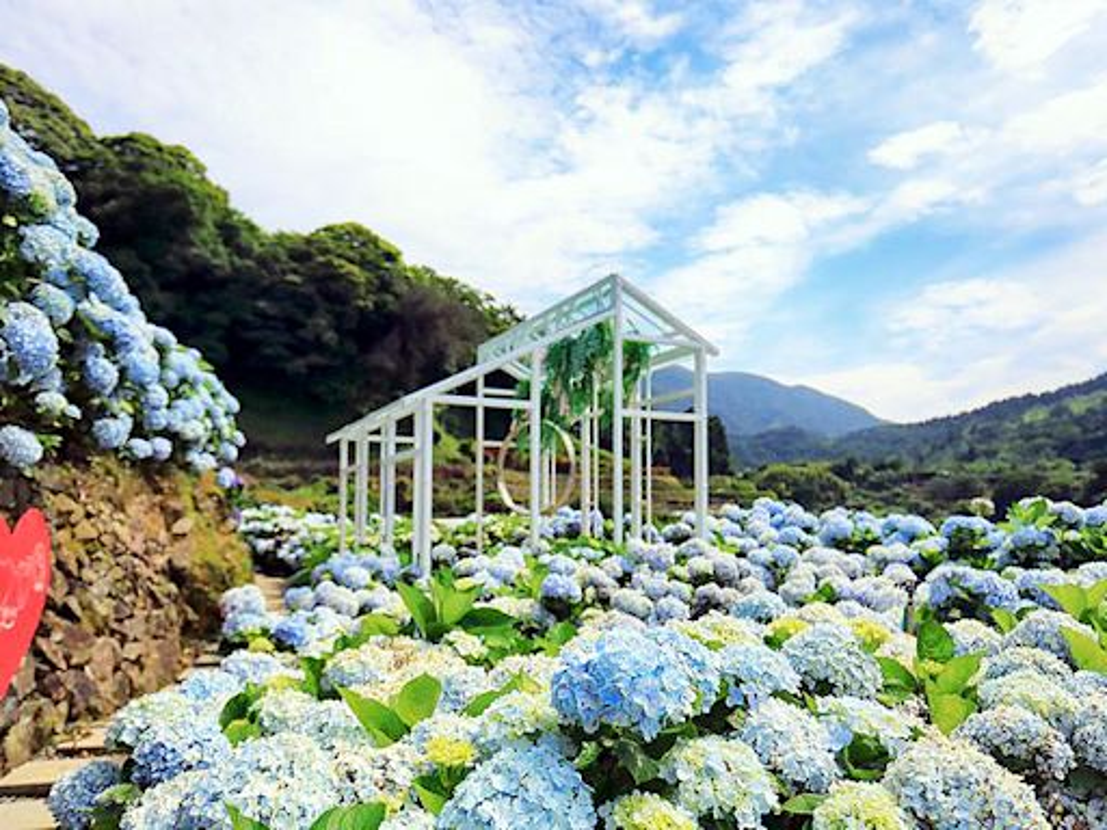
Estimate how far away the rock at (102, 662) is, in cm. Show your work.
Edge pixels: (112, 638), (95, 681)
Physical span ≈ 17.8 cm
Span in the image = √((112 - 95)² + (681 - 638)²) = 46 px
Focal length ≈ 860 px
Distance = focal length · physical span / span in the image = 860 · 17.8 / 46 = 332.8 cm
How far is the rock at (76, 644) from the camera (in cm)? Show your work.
Edge pixels: (75, 624), (75, 665)
Physical span ≈ 15.0 cm
Span in the image = 665 - 624 = 41 px
Distance = focal length · physical span / span in the image = 860 · 15.0 / 41 = 314.6 cm
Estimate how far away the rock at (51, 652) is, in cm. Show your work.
Edge pixels: (32, 644), (67, 666)
Physical span ≈ 14.2 cm
Span in the image = √((67 - 32)² + (666 - 644)²) = 41 px
Distance = focal length · physical span / span in the image = 860 · 14.2 / 41 = 297.9 cm
